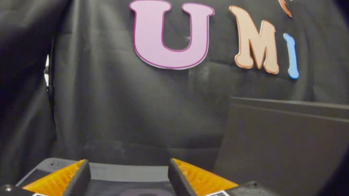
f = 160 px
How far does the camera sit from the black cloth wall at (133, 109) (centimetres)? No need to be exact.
I'd say 53 cm.
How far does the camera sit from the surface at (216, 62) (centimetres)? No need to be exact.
I'd say 58 cm.
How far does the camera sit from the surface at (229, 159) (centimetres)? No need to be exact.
I'd say 29 cm.
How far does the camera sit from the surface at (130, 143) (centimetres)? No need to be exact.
I'd say 54 cm.
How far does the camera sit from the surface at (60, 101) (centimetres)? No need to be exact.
I'd say 37 cm.
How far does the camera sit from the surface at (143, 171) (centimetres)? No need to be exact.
I'd say 34 cm.
